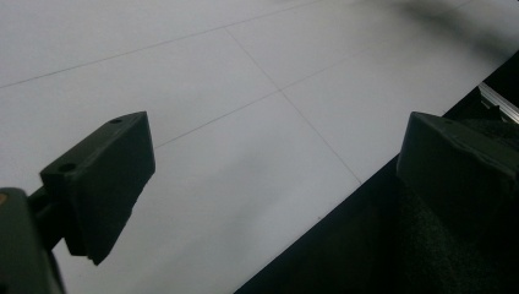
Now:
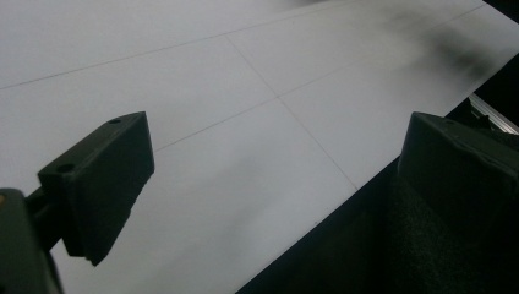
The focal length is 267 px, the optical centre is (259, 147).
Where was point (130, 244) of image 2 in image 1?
[132, 242]
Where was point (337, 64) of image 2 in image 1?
[340, 55]
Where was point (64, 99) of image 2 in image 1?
[63, 97]
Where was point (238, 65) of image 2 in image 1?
[238, 59]
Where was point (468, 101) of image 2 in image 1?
[477, 90]
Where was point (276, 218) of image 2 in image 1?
[279, 214]
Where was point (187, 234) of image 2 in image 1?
[190, 231]
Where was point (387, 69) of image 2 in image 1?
[391, 59]
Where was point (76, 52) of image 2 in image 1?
[75, 49]
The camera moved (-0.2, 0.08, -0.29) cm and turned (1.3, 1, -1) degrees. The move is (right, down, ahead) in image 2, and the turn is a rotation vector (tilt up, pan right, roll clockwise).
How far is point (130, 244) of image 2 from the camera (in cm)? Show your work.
Same point in image 1: (132, 242)
Lens distortion: small
Corrected for the turn = (132, 242) rotated by (-1.3, -1, 1) degrees = (123, 247)
Parallax in x = 123 - 130 = -7 px, too small to triangulate
Depth by eye ≈ 15.5 cm
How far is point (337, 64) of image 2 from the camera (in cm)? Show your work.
Same point in image 1: (340, 55)
Lens distortion: small
Corrected for the turn = (340, 55) rotated by (-1.3, -1, 1) degrees = (336, 64)
Parallax in x = 336 - 337 = -1 px, too small to triangulate
Depth by eye ≈ 29.6 cm
